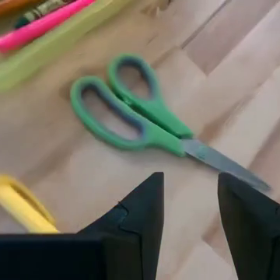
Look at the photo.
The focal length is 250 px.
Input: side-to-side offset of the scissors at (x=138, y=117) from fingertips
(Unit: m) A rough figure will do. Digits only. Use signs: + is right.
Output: -0.04
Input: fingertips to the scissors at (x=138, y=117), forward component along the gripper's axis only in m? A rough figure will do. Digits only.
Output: 0.10
